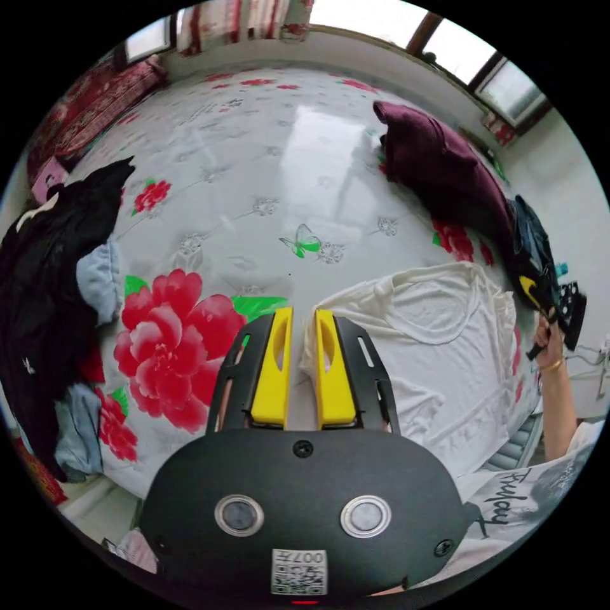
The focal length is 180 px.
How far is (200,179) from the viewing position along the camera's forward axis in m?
0.26

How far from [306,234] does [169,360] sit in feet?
0.93

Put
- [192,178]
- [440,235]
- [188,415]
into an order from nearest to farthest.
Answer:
[188,415] → [192,178] → [440,235]

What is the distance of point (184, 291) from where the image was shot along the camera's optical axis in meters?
0.23

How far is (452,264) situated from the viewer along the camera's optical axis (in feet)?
0.98

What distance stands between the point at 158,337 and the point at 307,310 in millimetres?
230

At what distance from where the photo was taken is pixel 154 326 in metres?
0.21

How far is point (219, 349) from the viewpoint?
0.723 feet

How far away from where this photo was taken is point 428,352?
273 millimetres

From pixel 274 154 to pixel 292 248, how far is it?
245 mm

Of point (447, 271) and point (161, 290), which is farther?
point (447, 271)

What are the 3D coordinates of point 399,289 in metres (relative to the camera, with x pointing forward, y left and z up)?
(0.276, -0.154, 0.035)

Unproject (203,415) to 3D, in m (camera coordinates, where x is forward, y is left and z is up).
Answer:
(0.201, 0.150, -0.149)

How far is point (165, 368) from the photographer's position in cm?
20.3

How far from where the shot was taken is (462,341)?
293mm

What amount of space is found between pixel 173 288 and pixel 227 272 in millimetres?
91

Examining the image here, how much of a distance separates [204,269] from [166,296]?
0.244 ft

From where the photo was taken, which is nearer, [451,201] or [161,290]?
[161,290]

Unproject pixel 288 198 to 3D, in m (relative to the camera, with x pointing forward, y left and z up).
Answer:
(0.276, 0.034, 0.195)

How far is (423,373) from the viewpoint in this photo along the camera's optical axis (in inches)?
10.41

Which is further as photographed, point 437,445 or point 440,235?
point 440,235

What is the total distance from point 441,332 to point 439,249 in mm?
184

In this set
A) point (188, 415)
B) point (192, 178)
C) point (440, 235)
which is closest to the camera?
point (188, 415)
